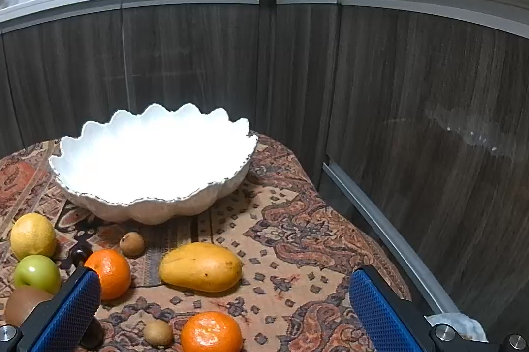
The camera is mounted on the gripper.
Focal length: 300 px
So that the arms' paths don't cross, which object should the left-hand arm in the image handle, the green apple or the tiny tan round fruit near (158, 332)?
The green apple.

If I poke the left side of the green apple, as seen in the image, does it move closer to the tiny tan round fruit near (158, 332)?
Yes.

